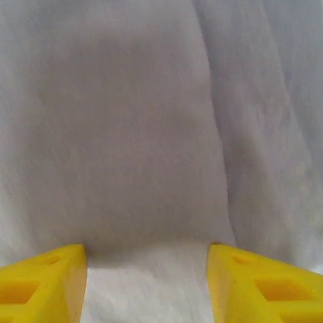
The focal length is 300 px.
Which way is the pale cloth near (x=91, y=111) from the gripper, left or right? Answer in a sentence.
It's left for the pale cloth near (x=91, y=111).
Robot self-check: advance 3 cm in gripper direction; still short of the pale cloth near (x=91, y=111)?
no
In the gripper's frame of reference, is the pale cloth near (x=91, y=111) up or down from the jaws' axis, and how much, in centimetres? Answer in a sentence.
It's 4.2 cm up.
